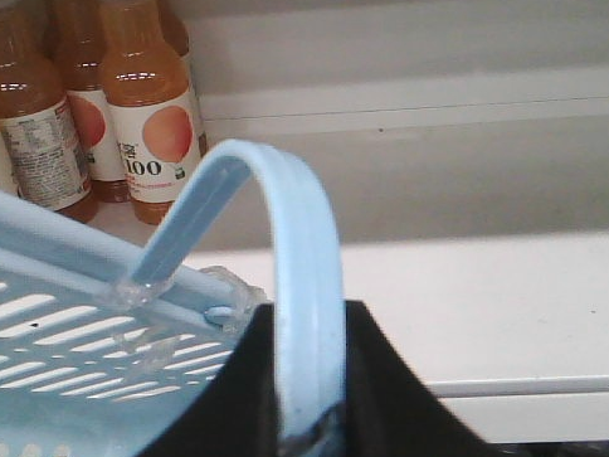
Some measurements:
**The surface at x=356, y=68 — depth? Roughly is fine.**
24 inches

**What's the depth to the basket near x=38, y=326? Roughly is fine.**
8 inches

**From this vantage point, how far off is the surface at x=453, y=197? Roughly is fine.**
21 inches

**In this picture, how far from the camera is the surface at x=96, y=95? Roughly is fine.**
20 inches

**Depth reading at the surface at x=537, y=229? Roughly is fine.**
19 inches

